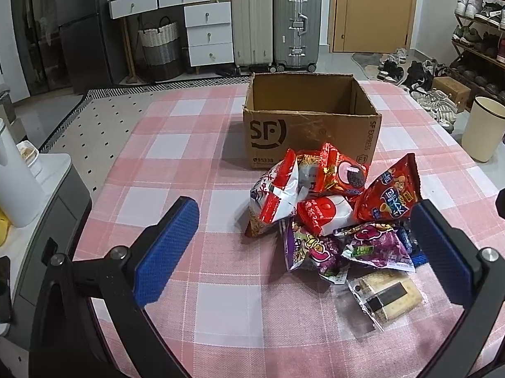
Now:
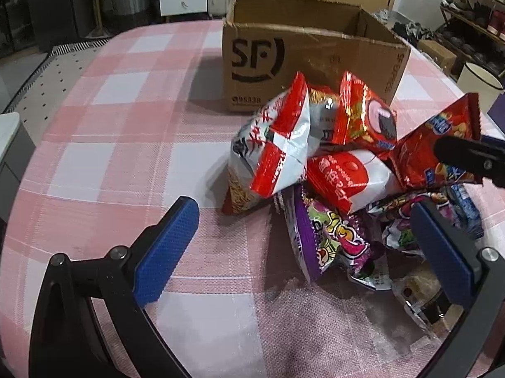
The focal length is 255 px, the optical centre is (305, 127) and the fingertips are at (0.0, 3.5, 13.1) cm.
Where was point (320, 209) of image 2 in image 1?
[303, 232]
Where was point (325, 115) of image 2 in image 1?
[312, 172]
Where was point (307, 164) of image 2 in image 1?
[297, 205]
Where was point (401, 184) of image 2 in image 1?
[357, 218]
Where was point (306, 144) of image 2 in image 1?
[295, 193]
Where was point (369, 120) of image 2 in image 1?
[339, 176]
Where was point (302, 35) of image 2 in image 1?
[297, 116]
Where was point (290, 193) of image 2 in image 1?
[286, 223]
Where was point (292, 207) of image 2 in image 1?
[286, 231]
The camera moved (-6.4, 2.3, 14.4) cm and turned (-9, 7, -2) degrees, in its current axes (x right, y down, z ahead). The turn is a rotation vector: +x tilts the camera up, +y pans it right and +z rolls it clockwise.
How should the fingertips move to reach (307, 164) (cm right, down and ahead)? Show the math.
Match in image 1: (297, 205)
Lens distortion: small
With the camera's turn undone = (297, 205) rotated by (9, -7, 2) degrees = (264, 163)
Disparity in x = 264 - 307 = -43 px
Pixels from centre = 264 - 305 = -41 px
Depth = (focal length * move right - pixels from centre * move ahead) / disparity = (255 * (-6.4) - (-41) * 14.4) / (-43) = (-1632 - (-590.4)) / (-43) = -1041.6 / (-43) = 24.2 cm
Right of the camera = (x - centre x) * depth / focal length = (307 - 305) * 24.2 / 255 = 0.2 cm
Down from the camera = (y - centre y) * depth / focal length = (164 - 127) * 24.2 / 255 = 3.5 cm
From the fingertips = (right, down, depth) - fingertips = (0.2, 3.5, 24.2) - (0.0, 3.5, 13.1) = (0.2, 0.0, 11.1) cm
Would the fingertips close on that exact spot? no
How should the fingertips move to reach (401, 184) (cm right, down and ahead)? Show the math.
Match in image 1: (357, 218)
Lens distortion: small
With the camera's turn undone = (357, 218) rotated by (9, -7, 2) degrees = (321, 175)
Disparity in x = 321 - 401 = -80 px
Pixels from centre = 321 - 305 = 16 px
Depth = (focal length * move right - pixels from centre * move ahead) / disparity = (255 * (-6.4) - 16 * 14.4) / (-80) = (-1632 - 230.4) / (-80) = -1862.4 / (-80) = 23.3 cm
Right of the camera ≈ 9.4 cm
Down from the camera ≈ 5.6 cm
From the fingertips = (right, down, depth) - fingertips = (9.4, 5.6, 23.3) - (0.0, 3.5, 13.1) = (9.4, 2.1, 10.2) cm
Would the fingertips close on that exact spot? no
